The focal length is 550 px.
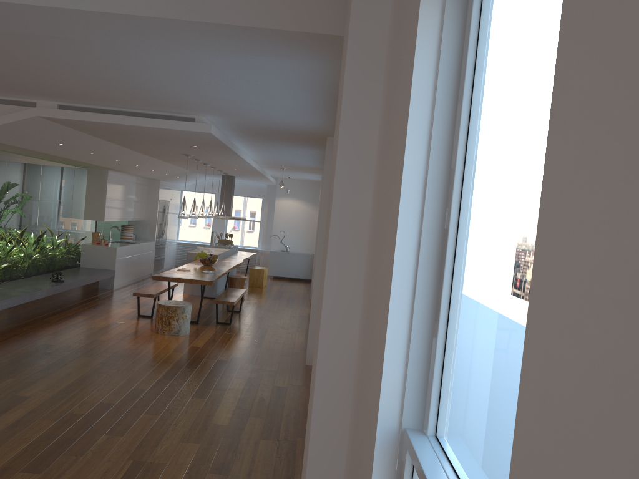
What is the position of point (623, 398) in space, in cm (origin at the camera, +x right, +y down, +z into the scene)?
(16, 9, 30)

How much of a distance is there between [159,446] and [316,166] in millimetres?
7209

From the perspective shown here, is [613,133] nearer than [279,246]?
Yes

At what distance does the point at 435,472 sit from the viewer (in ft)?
3.23

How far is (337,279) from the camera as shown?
180 centimetres

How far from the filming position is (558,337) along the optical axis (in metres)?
0.38

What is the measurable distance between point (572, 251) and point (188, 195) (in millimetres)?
15929

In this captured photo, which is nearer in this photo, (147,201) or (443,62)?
(443,62)

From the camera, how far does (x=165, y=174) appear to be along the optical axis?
1222 centimetres

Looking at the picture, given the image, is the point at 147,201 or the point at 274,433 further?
the point at 147,201

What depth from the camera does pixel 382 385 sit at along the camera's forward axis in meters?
1.19

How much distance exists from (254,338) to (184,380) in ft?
7.05

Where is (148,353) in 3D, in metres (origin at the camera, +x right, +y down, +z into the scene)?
(-1.98, 1.33, 6.41)

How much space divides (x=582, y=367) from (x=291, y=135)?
6.40 metres

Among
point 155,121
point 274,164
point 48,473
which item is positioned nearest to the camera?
point 48,473

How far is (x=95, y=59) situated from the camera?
382cm

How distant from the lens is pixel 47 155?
7901 millimetres

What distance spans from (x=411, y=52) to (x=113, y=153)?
8.16 metres

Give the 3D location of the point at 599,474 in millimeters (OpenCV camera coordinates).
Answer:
(159, 134, 314)

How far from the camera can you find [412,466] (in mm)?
1155

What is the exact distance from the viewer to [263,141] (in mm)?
7499

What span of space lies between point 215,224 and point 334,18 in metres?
13.4

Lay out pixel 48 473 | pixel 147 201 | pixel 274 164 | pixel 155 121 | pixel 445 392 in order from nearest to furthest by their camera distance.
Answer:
pixel 445 392
pixel 48 473
pixel 155 121
pixel 274 164
pixel 147 201
